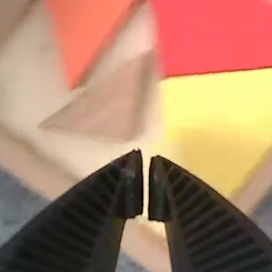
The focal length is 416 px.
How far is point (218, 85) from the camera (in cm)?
15.4
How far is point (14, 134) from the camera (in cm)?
15.4
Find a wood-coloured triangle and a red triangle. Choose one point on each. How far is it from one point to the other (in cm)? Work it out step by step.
Wood-coloured triangle: at (108, 104), depth ≈ 15.7 cm
Red triangle: at (225, 6), depth ≈ 15.1 cm
Difference in the image plane ≈ 5.6 cm
Depth difference = 15.7 - 15.1 = 0.6 cm
Distance = √(difference in the image plane² + depth difference²) = √(5.6² + 0.6²) = 5.6 cm
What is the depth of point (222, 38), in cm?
15.2
